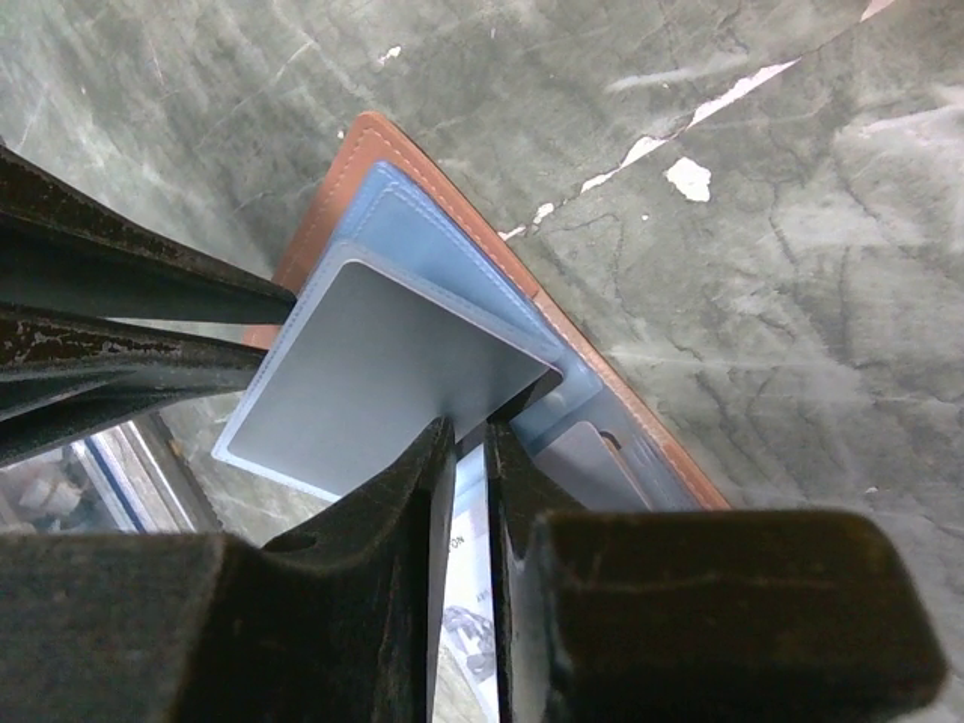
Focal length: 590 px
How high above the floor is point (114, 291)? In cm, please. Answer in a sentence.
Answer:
It's 5.5 cm up.
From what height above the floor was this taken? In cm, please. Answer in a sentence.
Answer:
The camera is at 11.3 cm.
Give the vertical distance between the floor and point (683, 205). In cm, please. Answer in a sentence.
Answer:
Its height is 0.0 cm.
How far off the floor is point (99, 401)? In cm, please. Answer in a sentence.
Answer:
It's 6.3 cm up.
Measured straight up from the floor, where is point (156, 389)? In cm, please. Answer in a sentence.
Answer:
It's 5.4 cm up.
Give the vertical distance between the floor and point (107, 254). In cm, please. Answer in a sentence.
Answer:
Its height is 5.8 cm.
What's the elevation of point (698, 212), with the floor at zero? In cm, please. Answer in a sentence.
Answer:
Its height is 0.0 cm.
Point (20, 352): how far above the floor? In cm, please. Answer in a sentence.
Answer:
Its height is 7.9 cm.
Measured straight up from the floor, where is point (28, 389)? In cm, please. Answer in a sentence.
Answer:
Its height is 7.7 cm.
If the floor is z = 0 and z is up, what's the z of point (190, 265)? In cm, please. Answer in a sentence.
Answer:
Its height is 4.3 cm.
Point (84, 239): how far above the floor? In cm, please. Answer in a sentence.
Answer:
Its height is 6.1 cm.
